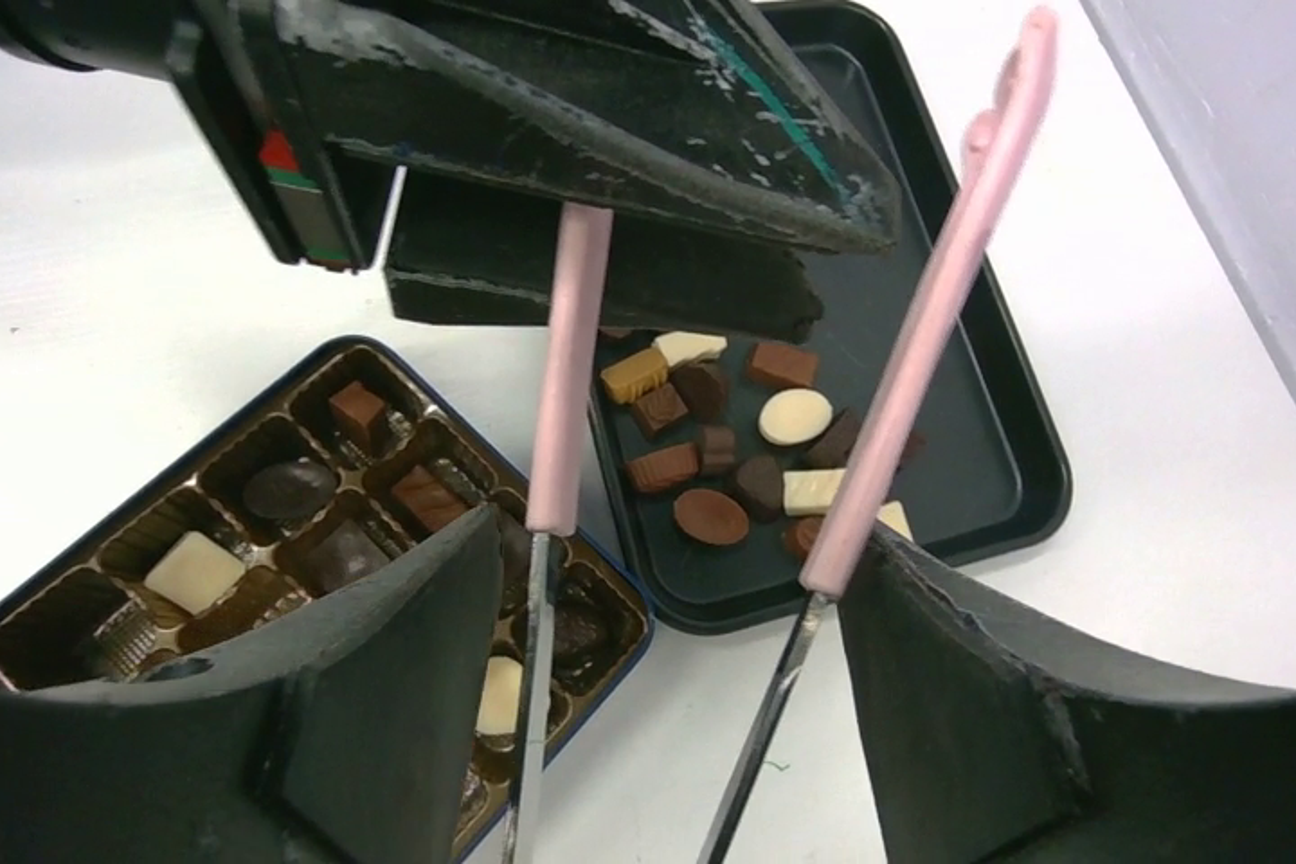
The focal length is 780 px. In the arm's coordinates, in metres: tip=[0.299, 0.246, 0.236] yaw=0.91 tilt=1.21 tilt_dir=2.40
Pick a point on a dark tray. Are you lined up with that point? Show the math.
Dark tray: at (981, 486)
Where the gripper would land if it went straight down: (576, 617)
Gap right in the image ≈ 0.218 m
Gap up in the image ≈ 0.073 m
Image right, in the arm's axes = (cos(yaw), sin(yaw)) = (cos(0.91), sin(0.91)) = (0.614, 0.790)
Image up, in the arm's axes = (-sin(yaw), cos(yaw)) = (-0.790, 0.614)
Move = gap right · image right + gap up · image up = 0.218 · (0.614, 0.790) + 0.073 · (-0.790, 0.614) = (0.076, 0.217) m
Goal = tip + move = (0.299, 0.246) + (0.076, 0.217) = (0.375, 0.463) m
Length of the move = √(0.076² + 0.217²) = 0.230 m
Lined up (within 0.02 m)? 0.230 ≥ 0.02, so no
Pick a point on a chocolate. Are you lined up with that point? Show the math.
Chocolate: at (758, 476)
Where the gripper would land if it went straight down: (576, 617)
Gap right in the image ≈ 0.087 m
Gap up in the image ≈ 0.069 m
Image right, in the arm's axes = (cos(yaw), sin(yaw)) = (cos(0.91), sin(0.91)) = (0.614, 0.790)
Image up, in the arm's axes = (-sin(yaw), cos(yaw)) = (-0.790, 0.614)
Move = gap right · image right + gap up · image up = 0.087 · (0.614, 0.790) + 0.069 · (-0.790, 0.614) = (-0.001, 0.111) m
Goal = tip + move = (0.299, 0.246) + (-0.001, 0.111) = (0.298, 0.357) m
Length of the move = √((-0.001)² + 0.111²) = 0.111 m
Lined up (within 0.02 m)? 0.111 ≥ 0.02, so no
